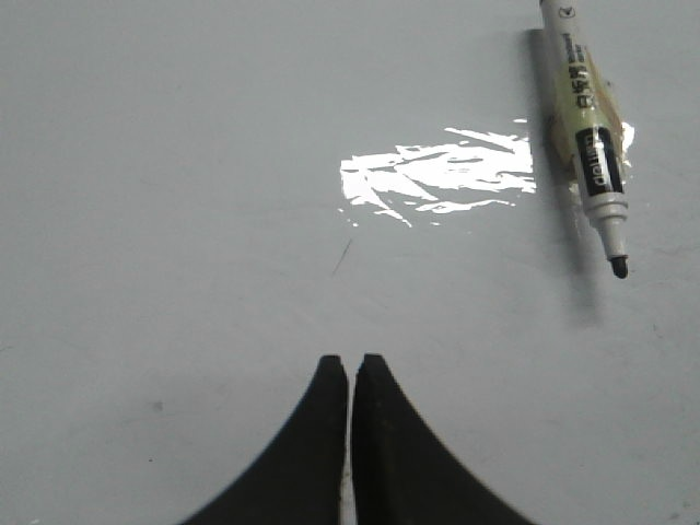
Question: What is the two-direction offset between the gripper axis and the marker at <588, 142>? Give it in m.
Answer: right by 0.094m, then up by 0.033m

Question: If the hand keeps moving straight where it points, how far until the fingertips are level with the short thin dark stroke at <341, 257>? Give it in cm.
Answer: 10.3cm

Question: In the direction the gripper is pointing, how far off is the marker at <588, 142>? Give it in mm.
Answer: 112mm

